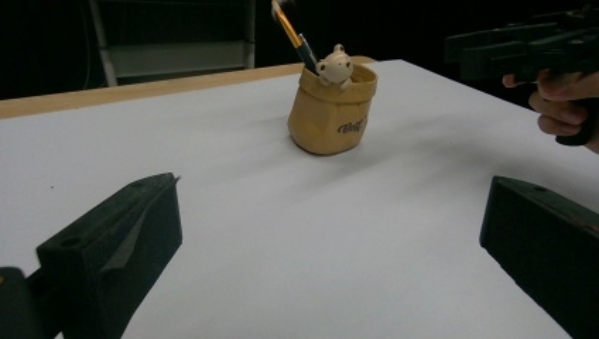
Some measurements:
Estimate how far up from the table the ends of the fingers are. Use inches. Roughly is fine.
4 in
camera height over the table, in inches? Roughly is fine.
7 in
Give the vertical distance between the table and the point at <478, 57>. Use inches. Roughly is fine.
5 in
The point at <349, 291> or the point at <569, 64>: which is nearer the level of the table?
the point at <349, 291>
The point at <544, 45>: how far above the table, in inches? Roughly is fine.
5 in
